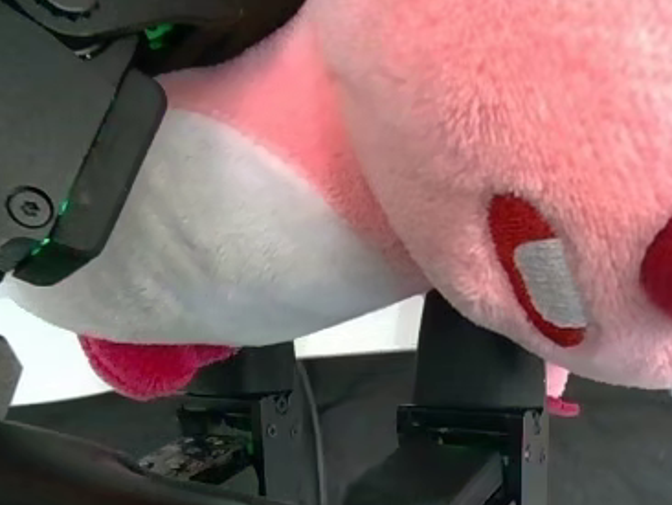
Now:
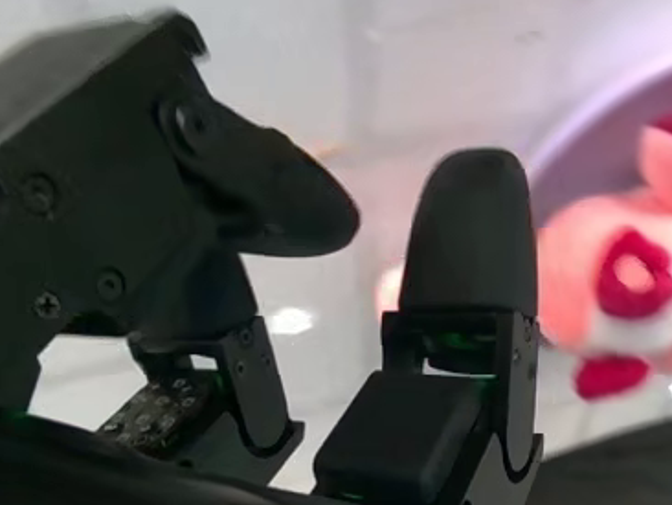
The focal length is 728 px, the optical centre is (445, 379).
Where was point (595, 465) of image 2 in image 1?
hidden
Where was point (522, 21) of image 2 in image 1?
out of view
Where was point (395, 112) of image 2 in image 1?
out of view
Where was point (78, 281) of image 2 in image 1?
on the gripper
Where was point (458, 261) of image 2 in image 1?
moved
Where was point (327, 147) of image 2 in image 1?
out of view
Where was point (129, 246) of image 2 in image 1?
on the gripper
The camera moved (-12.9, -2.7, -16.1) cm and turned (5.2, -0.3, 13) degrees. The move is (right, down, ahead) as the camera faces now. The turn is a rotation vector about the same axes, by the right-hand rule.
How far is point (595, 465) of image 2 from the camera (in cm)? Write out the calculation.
Match in image 1: hidden, so can't triangulate
Depth ≈ 91.9 cm
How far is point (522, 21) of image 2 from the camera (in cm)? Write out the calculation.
Match in image 1: out of view, so can't triangulate
Depth ≈ 27.6 cm
